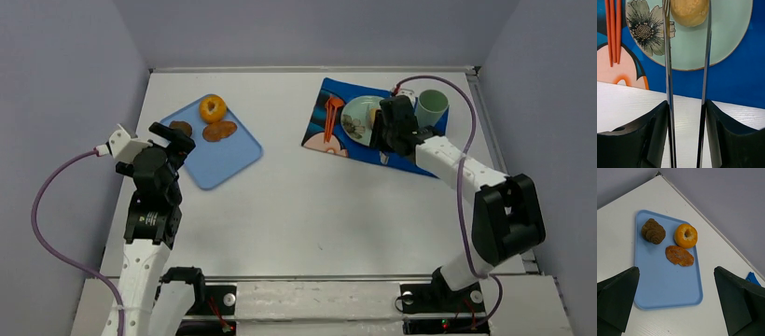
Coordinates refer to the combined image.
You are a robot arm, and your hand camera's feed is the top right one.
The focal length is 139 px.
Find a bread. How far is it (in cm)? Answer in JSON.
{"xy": [688, 12], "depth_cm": 18.0}
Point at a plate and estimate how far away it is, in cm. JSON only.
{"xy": [726, 35], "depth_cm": 21.8}
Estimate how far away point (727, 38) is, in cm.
21.7
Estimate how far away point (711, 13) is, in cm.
22.1
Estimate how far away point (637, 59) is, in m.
0.25
